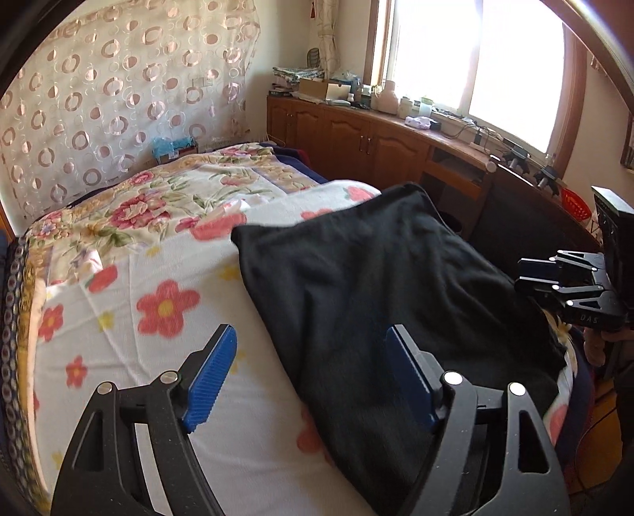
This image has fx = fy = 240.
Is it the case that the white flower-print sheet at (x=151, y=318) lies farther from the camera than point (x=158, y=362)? Yes
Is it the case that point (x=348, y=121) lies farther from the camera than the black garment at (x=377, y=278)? Yes
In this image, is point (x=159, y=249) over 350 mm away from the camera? No
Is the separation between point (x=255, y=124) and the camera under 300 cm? Yes
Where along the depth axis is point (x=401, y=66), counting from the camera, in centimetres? Approx. 119.6 cm
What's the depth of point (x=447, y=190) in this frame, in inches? Approx. 51.2 in
